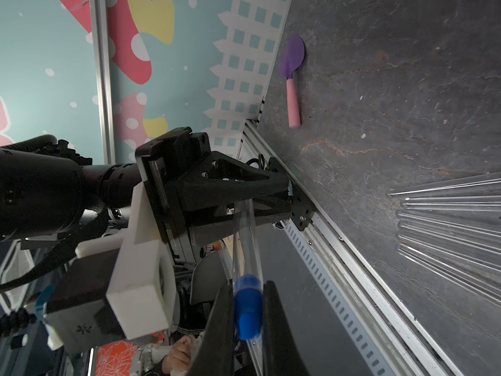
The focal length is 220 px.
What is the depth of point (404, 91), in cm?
30.5
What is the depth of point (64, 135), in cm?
57.9
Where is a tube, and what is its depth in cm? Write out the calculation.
Position in the image: (246, 262)
Opposite edges: (233, 270), (260, 269)
Size in pixels = √((260 - 233)² + (270 - 269)²) = 27 px
True size ≈ 1.3 cm
Distance from the camera = focal length · true size / size in pixels = 220 · 1.3 / 27 = 10.6 cm
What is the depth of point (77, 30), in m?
0.478
